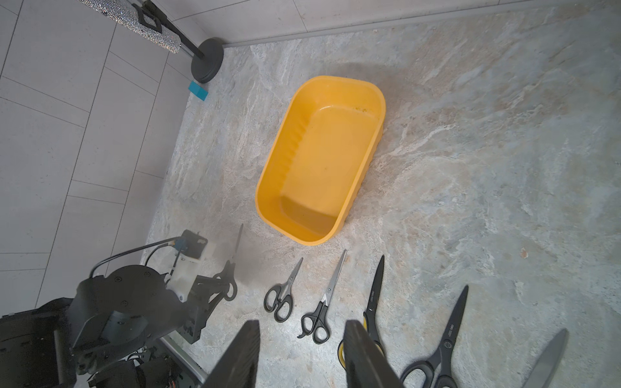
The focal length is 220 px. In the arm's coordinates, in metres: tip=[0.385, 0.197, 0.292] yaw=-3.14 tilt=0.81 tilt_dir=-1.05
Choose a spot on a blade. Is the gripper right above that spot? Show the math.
Blade: pixel (337, 271)
Spot straight below the gripper: (385, 277)
Offset right in the picture ≈ -0.076 m
Offset up in the picture ≈ 0.006 m
Picture right, in the arm's axes = (cos(yaw), sin(yaw)) = (cos(-3.14), sin(-3.14)) = (-1.000, -0.002)
Picture up, in the arm's axes = (-sin(yaw), cos(yaw)) = (0.002, -1.000)
Move = offset right × picture right + offset up × picture up = -0.076 × (-1.000, -0.002) + 0.006 × (0.002, -1.000) = (0.076, -0.006) m
Target = tip + move = (0.385, 0.197) + (0.076, -0.006) = (0.461, 0.191) m
Length of the move = √(0.076² + (-0.006)²) = 0.076 m
Lined up (within 0.02 m)? 0.076 ≥ 0.02, so no
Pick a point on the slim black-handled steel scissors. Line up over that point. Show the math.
Slim black-handled steel scissors: pixel (441, 357)
Spot straight below the gripper: (385, 277)
Offset right in the picture ≈ 0.065 m
Offset up in the picture ≈ -0.092 m
Picture right, in the arm's axes = (cos(yaw), sin(yaw)) = (cos(-3.14), sin(-3.14)) = (-1.000, -0.002)
Picture up, in the arm's axes = (-sin(yaw), cos(yaw)) = (0.002, -1.000)
Move = offset right × picture right + offset up × picture up = 0.065 × (-1.000, -0.002) + (-0.092) × (0.002, -1.000) = (-0.065, 0.092) m
Target = tip + move = (0.385, 0.197) + (-0.065, 0.092) = (0.320, 0.289) m
Length of the move = √((-0.065)² + 0.092²) = 0.113 m
Lined up already (within 0.02 m)? 0.113 ≥ 0.02, so no
